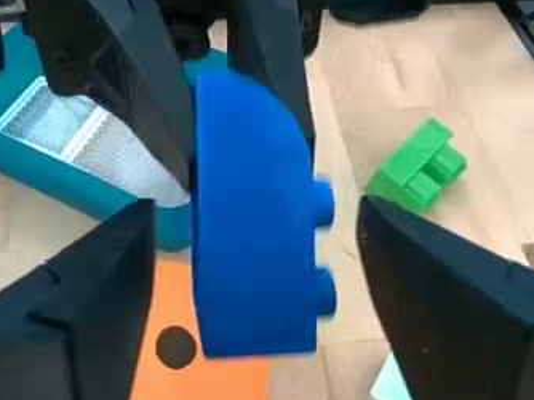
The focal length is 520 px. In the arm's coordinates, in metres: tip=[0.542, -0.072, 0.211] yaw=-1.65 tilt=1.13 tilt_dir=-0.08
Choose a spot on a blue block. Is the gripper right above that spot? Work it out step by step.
Blue block: at (263, 288)
Going straight down, the gripper lands at: (253, 213)
Error right in the image: about 0.000 m
Error up in the image: about -0.024 m
Image right, in the arm's axes = (cos(yaw), sin(yaw)) = (cos(-1.65), sin(-1.65)) = (-0.079, -0.997)
Image up, in the arm's axes = (-sin(yaw), cos(yaw)) = (0.997, -0.079)
Move = error right * image right + error up * image up = 0.000 * (-0.079, -0.997) + (-0.024) * (0.997, -0.079) = (-0.024, 0.002) m
New position = tip + move = (0.542, -0.072) + (-0.024, 0.002) = (0.518, -0.070) m
Distance to move = sqrt((-0.024)^2 + 0.002^2) = 0.024 m
Lined up (within 0.02 m)? 0.024 >= 0.02, so no
